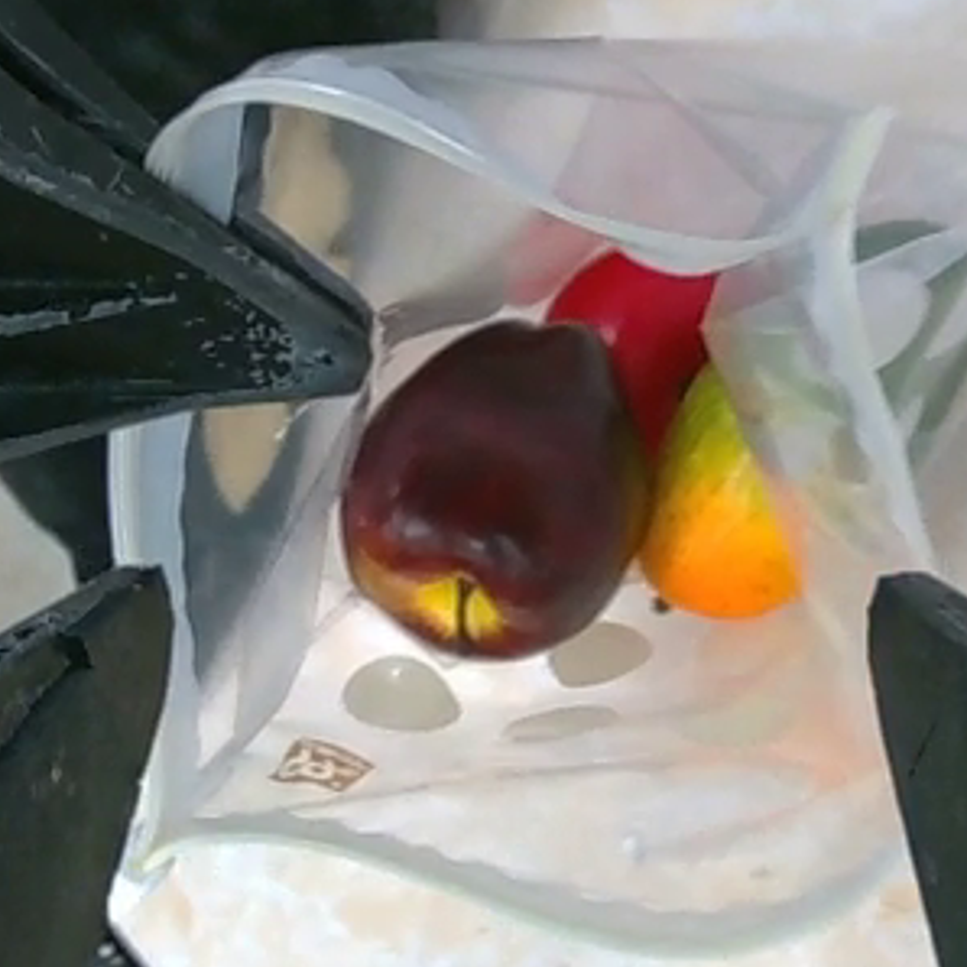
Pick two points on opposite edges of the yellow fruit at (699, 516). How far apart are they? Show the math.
Actual size ≈ 5.0 cm
Edges: (668, 434), (739, 619)
Apparent size = √((739 − 668)² + (619 − 434)²) = 198 px
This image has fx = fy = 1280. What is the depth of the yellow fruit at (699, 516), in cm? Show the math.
Distance from the camera = focal length × actual size ÷ apparent size = 1280 × 5.0 ÷ 198 = 32.3 cm
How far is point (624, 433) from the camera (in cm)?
31.3
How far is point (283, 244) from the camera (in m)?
0.195
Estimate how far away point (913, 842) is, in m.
0.132
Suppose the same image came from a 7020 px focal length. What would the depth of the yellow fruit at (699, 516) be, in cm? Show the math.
Distance from the camera = focal length × actual size ÷ apparent size = 7020 × 5.0 ÷ 198 = 177.3 cm
